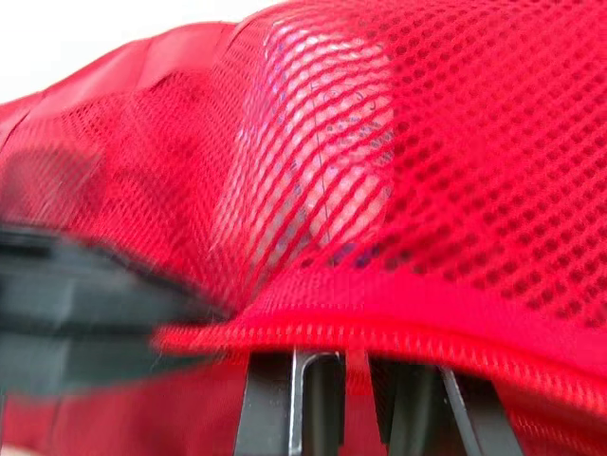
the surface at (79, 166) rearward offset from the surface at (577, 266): 7.1 cm
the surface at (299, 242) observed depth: 8.0 cm
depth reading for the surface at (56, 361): 7.1 cm
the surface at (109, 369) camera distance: 7.2 cm
